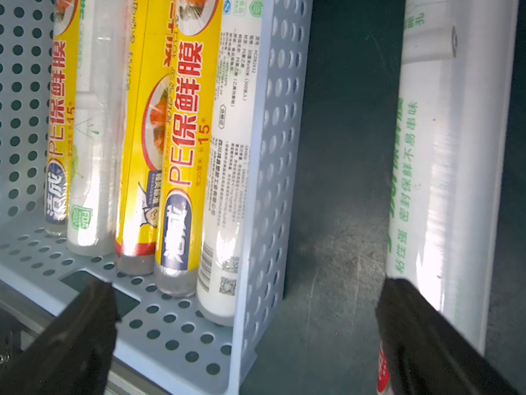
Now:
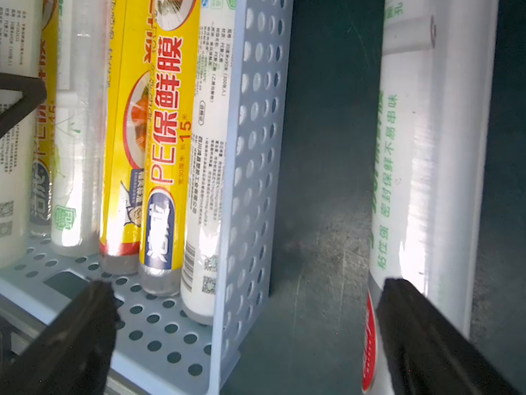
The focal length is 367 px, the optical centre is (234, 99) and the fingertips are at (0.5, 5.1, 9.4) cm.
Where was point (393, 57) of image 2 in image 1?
[413, 66]
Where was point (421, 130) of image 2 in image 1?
[441, 137]
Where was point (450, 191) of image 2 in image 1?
[468, 197]
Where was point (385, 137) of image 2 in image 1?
[404, 143]
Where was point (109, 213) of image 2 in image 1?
[126, 213]
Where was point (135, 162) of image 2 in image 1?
[152, 164]
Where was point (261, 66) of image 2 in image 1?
[282, 72]
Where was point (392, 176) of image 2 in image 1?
[411, 181]
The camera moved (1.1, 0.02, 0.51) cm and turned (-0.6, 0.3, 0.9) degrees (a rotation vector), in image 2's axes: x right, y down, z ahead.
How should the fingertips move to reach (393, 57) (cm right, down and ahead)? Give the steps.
Same point in image 1: (413, 66)
Lens distortion: small
Without the rotation = (413, 66) rotated by (0.6, -0.3, -0.9) degrees = (410, 59)
Parallax in x = 410 - 393 = 17 px
Pixels from centre = 410 - 234 = 176 px
Depth = (focal length * move right - pixels from centre * move ahead) / parallax = (367 * 1.1 - 176 * 0.51) / 17 = (403.7 - 89.76) / 17 = 313.94 / 17 = 18.5 cm
Right of the camera: about 8.0 cm
Down from the camera: about -1.9 cm
From the fingertips = (right, down, depth) - fingertips = (8.0, -1.9, 18.5) - (0.5, 5.1, 9.4) = (7.5, -7.0, 9.1) cm
Would the fingertips close on that exact spot? no
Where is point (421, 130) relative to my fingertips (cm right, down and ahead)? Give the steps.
Same point in image 1: (441, 137)
Lens distortion: small
Without the rotation = (441, 137) rotated by (0.6, -0.3, -0.9) degrees = (439, 130)
Parallax in x = 439 - 421 = 18 px
Pixels from centre = 439 - 234 = 205 px
Depth = (focal length * move right - pixels from centre * move ahead) / parallax = (367 * 1.1 - 205 * 0.51) / 18 = (403.7 - 104.55) / 18 = 299.15 / 18 = 16.6 cm
Right of the camera = (x - centre x) * depth / focal length = (421 - 234) * 16.6 / 367 = 8.5 cm
Down from the camera = (y - centre y) * depth / focal length = (130 - 99) * 16.6 / 367 = 1.4 cm
From the fingertips = (right, down, depth) - fingertips = (8.5, 1.4, 16.6) - (0.5, 5.1, 9.4) = (8.0, -3.7, 7.2) cm
Would the fingertips close on that exact spot? no
